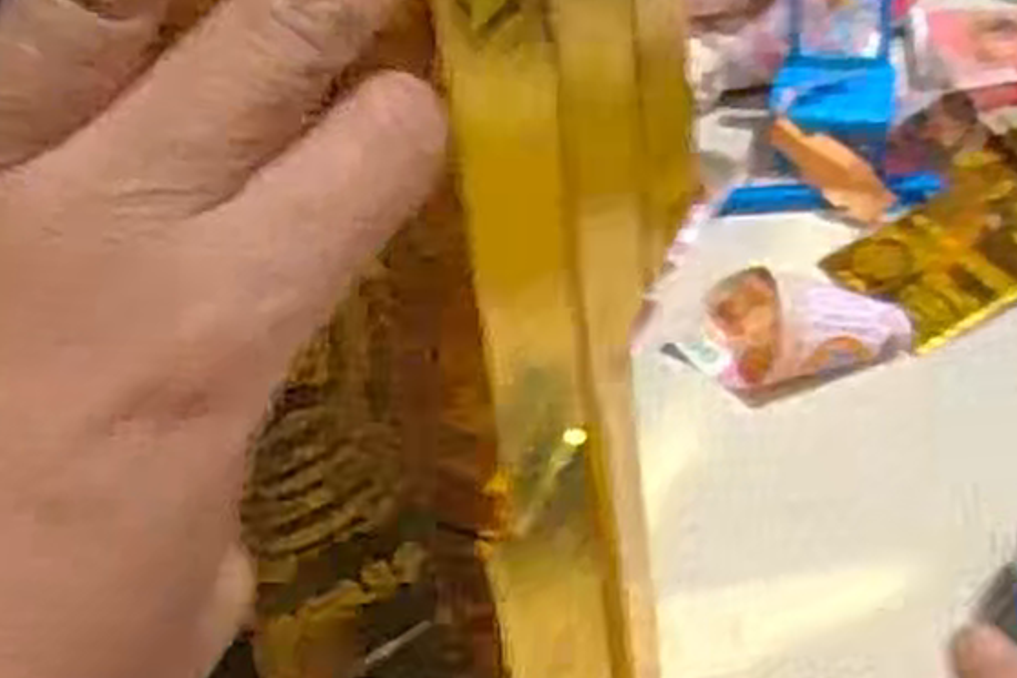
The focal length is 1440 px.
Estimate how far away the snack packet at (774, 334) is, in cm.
69.8
